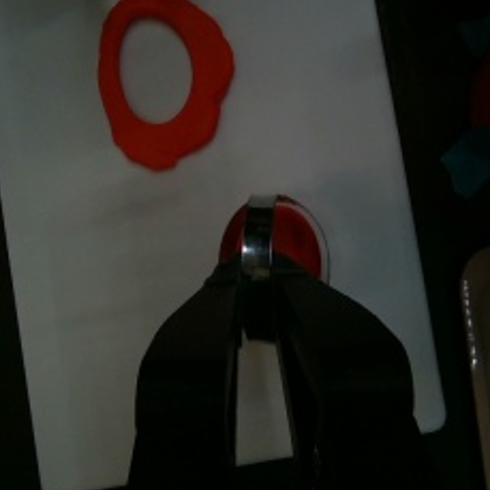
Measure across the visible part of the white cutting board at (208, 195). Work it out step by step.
Actual span ≈ 26.9 cm
Edge pixels: (8, 225), (403, 167)
Span in the image = √((403 − 8)² + (225 − 167)²) = 399 px
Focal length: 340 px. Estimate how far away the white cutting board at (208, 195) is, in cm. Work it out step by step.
Distance from the camera = focal length × actual span / span in the image = 340 × 26.9 / 399 = 22.9 cm
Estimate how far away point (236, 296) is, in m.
0.10
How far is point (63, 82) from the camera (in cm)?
23.4
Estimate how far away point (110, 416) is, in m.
0.23
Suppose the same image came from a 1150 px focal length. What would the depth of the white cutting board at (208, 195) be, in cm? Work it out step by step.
Distance from the camera = focal length × actual span / span in the image = 1150 × 26.9 / 399 = 77.5 cm
